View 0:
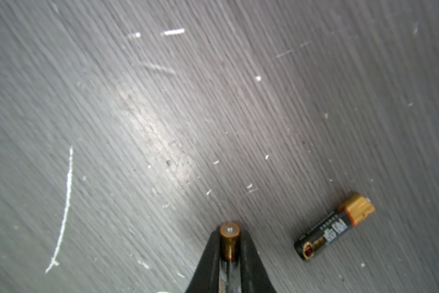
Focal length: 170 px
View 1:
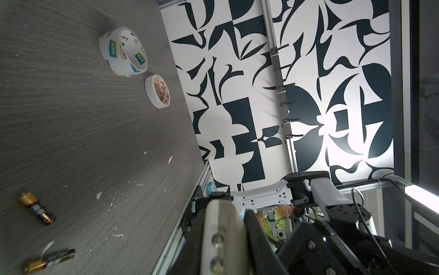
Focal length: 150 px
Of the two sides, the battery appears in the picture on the left.
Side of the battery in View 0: right.
